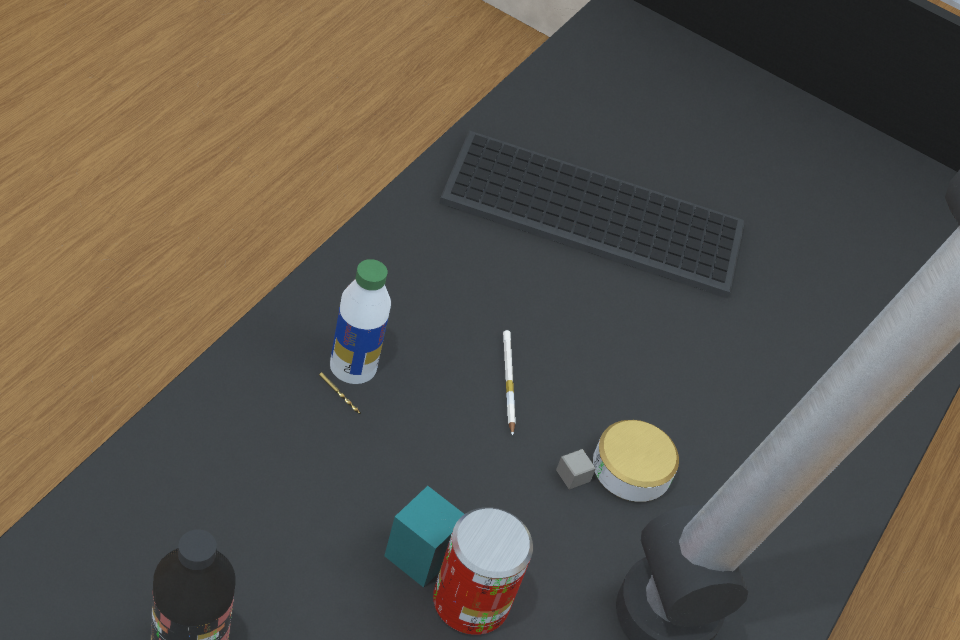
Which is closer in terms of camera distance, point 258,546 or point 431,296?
point 258,546

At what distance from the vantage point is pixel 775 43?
1995mm

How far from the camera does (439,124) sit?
3.204 meters

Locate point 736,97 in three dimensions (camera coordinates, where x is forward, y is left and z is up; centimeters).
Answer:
(197.5, -34.7, 30.1)

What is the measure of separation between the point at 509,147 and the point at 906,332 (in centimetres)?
78.2

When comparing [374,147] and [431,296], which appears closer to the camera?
[431,296]

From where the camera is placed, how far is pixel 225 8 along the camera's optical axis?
10.911 ft

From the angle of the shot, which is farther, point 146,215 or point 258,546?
point 146,215

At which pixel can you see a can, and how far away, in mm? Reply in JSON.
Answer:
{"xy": [635, 460], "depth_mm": 1489}

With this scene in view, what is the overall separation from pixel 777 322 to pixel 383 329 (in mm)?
500

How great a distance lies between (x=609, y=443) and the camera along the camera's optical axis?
58.93 inches

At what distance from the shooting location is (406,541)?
1.359m

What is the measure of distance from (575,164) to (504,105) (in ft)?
0.423

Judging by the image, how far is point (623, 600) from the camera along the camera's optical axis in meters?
1.384

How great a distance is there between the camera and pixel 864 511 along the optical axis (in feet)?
5.077

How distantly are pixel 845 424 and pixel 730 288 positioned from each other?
56.1cm

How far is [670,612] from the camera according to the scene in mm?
1317

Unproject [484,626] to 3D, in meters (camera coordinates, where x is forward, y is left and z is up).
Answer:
(1.348, -0.004, -0.283)
